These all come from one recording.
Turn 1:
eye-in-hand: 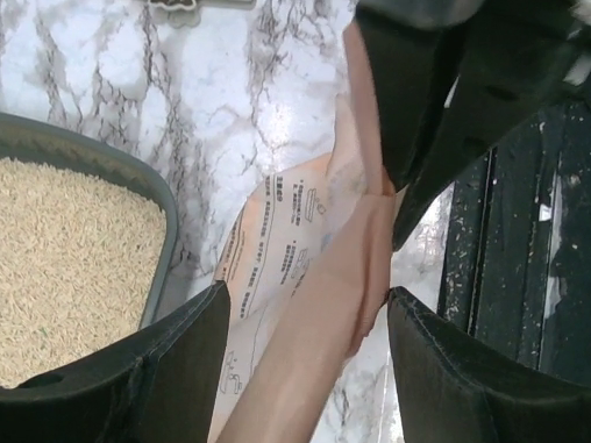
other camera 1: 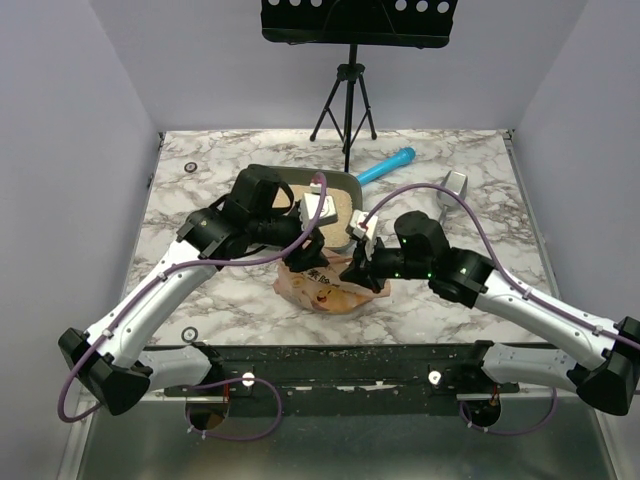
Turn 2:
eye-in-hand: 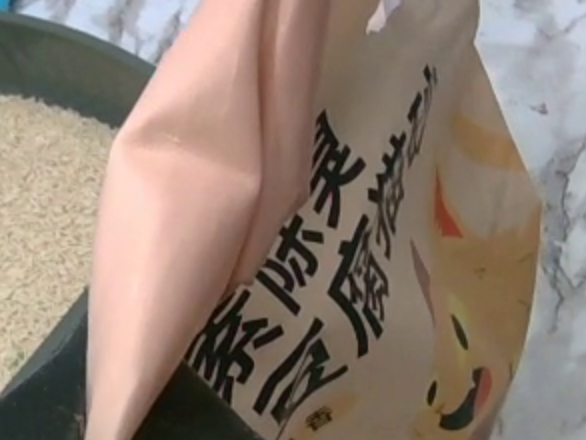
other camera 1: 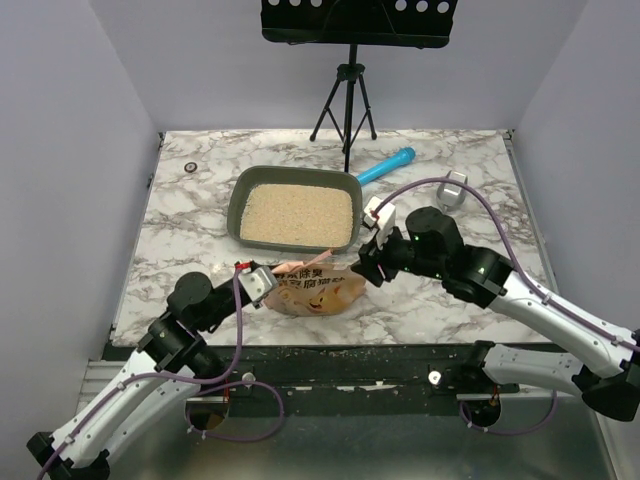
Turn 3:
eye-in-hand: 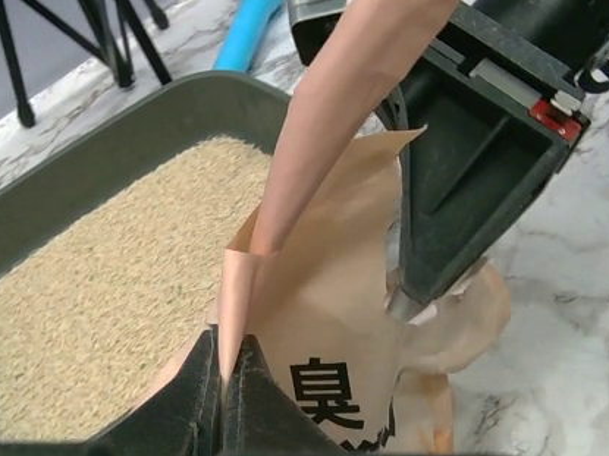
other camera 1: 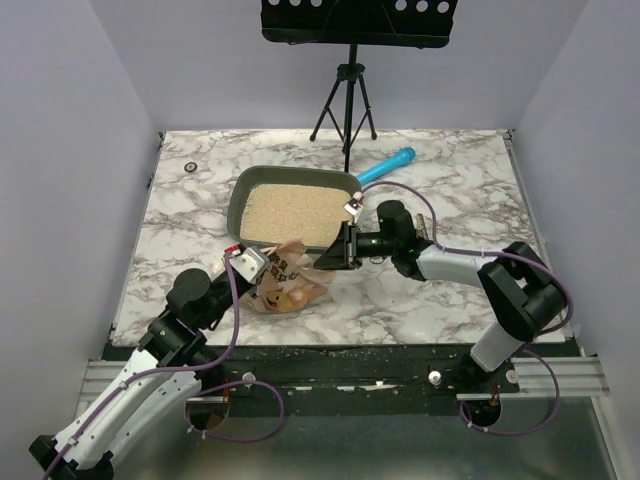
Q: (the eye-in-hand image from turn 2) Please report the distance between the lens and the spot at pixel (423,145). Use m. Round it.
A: around 0.23 m
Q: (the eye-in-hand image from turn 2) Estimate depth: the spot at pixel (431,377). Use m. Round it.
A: around 0.23 m
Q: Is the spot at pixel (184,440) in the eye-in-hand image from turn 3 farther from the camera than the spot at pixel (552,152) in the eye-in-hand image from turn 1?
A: no
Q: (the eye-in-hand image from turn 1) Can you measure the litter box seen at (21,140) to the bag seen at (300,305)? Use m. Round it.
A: around 0.37 m
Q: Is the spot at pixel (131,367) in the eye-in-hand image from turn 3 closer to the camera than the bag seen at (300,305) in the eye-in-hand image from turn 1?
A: no
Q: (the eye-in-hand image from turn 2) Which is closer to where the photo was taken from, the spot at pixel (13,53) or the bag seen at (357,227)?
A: the bag seen at (357,227)
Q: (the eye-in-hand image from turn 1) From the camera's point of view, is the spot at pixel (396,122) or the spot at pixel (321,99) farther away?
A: the spot at pixel (321,99)
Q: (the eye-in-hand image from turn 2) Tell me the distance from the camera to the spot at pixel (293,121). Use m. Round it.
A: around 0.10 m
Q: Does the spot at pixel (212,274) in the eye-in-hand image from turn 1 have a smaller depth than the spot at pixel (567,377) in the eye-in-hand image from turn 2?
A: no
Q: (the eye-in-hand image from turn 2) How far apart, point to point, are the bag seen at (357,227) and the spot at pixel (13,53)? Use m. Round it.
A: around 0.38 m
